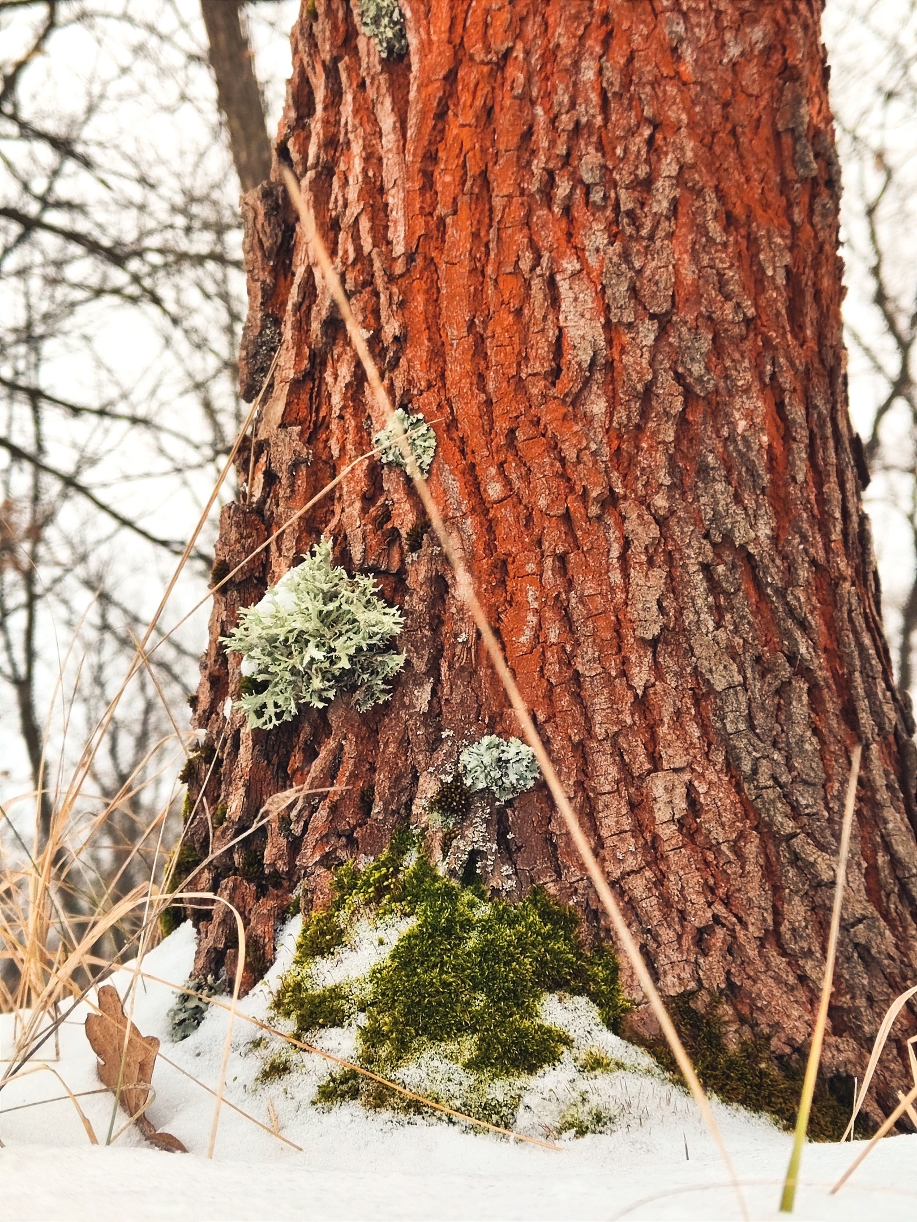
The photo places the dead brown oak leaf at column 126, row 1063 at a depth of 18 in.
